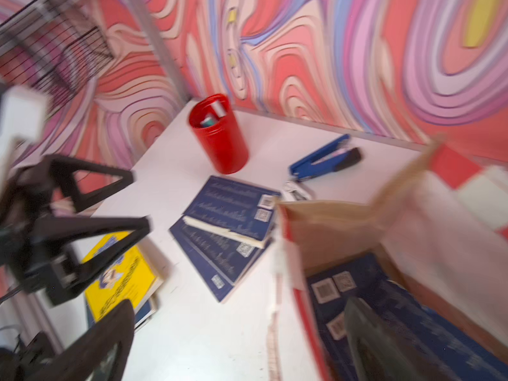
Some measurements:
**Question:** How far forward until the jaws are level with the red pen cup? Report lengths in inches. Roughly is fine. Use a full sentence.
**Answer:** In the gripper's forward direction, the gap from the tips to the red pen cup measures 17 in.

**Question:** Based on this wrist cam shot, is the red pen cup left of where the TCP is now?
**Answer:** yes

